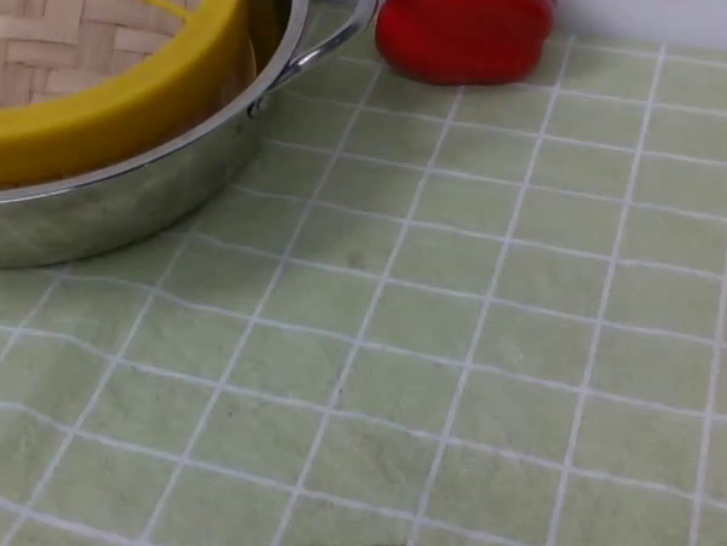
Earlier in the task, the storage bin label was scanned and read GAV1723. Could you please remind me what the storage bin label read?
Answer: It read GAV1723.
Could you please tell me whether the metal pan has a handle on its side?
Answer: Yes, it does.
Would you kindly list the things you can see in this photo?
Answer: I can see a silver metal pan, a yellow-rimmed item with a woven surface inside it, a red object, and a green cloth with white grid lines.
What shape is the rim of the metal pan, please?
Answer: The visible part of the rim is curved, like part of a circle.
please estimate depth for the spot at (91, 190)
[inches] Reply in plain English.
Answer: The distance between the camera and the spot at (91, 190) comes out to 17.6 inches.
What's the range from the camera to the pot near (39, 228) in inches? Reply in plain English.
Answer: The z-distance from the camera to the pot near (39, 228) is 18.2 inches.
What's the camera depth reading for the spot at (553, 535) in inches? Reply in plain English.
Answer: The spot at (553, 535) lies at roughly 15.8 inches from the camera.
